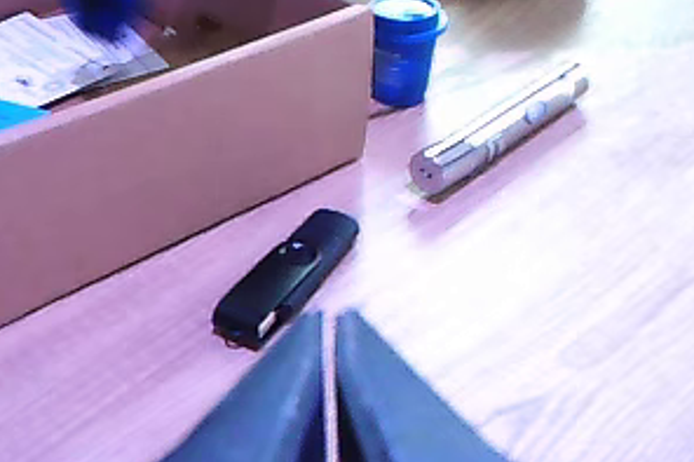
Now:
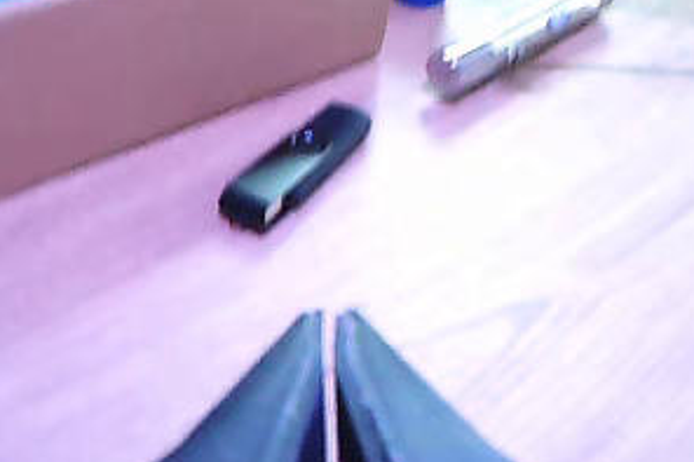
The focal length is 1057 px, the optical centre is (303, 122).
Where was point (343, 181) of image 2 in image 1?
[334, 288]
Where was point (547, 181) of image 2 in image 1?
[535, 275]
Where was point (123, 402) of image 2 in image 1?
out of view
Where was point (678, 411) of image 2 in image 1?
out of view
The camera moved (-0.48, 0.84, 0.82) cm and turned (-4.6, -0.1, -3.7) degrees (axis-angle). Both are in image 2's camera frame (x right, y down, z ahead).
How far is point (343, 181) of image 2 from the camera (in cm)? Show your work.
In image 1: (334, 288)
Lens distortion: small
Corrected for the turn = (334, 288) rotated by (4.6, 0.1, 3.7) degrees = (328, 204)
Shift in y = 204 - 181 = 23 px
Pixels from centre = 204 - 122 = 82 px
Depth = (focal length * move down - pixels from centre * move ahead) / shift = (1057 * 0.84 - 82 * 0.82) / 23 = (887.88 - 67.24) / 23 = 820.64 / 23 = 35.7 cm
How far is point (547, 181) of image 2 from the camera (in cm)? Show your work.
In image 1: (535, 275)
Lens distortion: small
Corrected for the turn = (535, 275) rotated by (4.6, 0.1, 3.7) degrees = (527, 204)
Shift in y = 204 - 181 = 23 px
Pixels from centre = 204 - 122 = 82 px
Depth = (focal length * move down - pixels from centre * move ahead) / shift = (1057 * 0.84 - 82 * 0.82) / 23 = (887.88 - 67.24) / 23 = 820.64 / 23 = 35.7 cm
